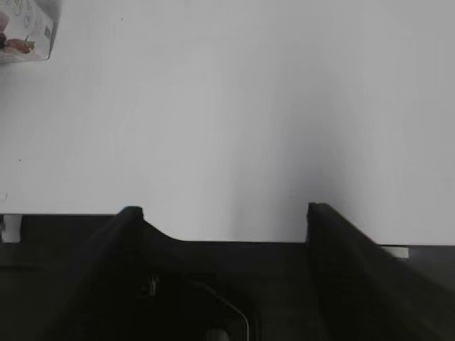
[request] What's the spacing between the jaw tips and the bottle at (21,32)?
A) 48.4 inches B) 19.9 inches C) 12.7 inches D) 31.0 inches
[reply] C
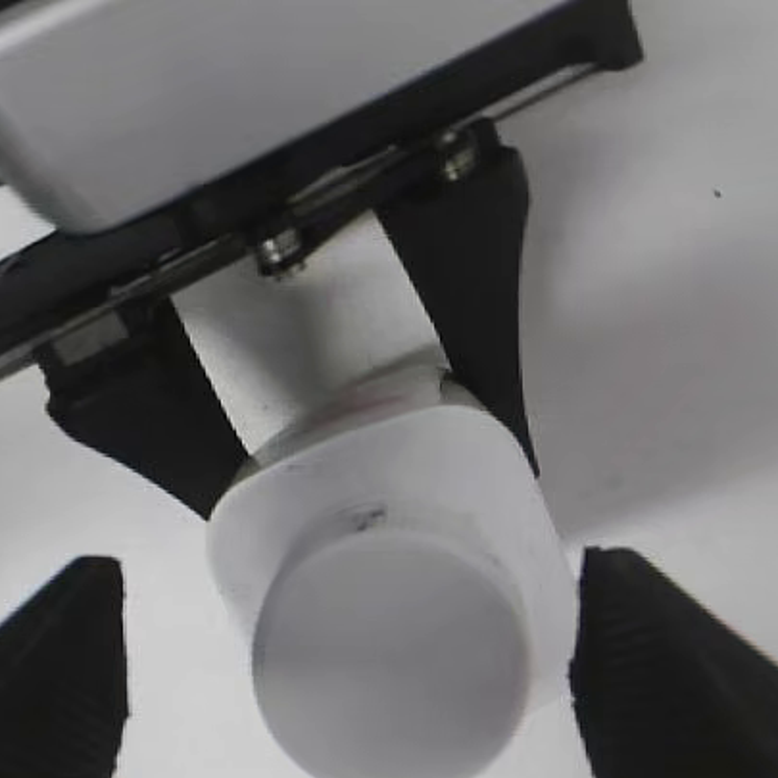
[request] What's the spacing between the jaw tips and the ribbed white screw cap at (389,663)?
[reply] 0.4 inches.
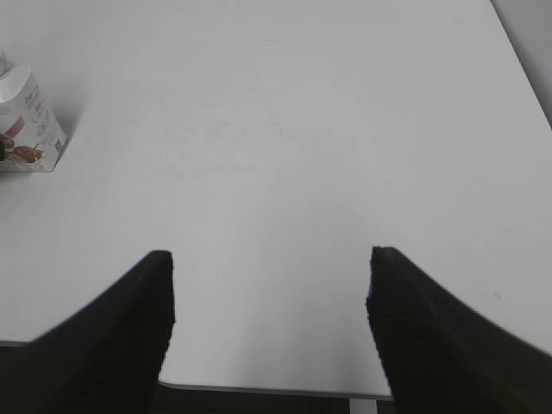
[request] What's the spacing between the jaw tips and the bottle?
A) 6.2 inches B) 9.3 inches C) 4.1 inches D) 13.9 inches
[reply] D
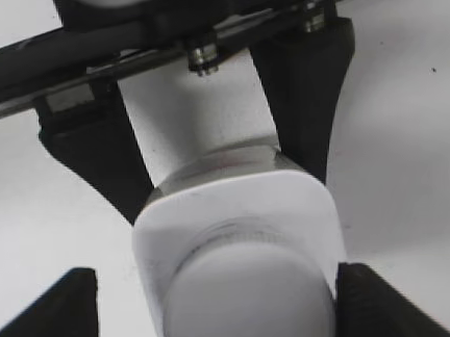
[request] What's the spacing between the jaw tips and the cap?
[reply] 0.6 inches.
